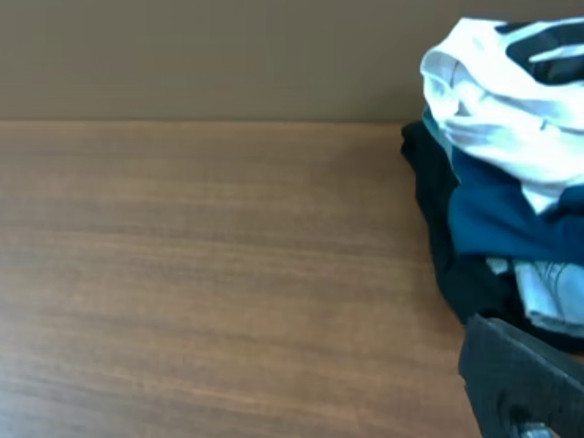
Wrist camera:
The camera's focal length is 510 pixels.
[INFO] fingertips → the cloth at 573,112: 12.8 in
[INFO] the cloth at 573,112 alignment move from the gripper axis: 8.7 in to the right, then 1.6 in down
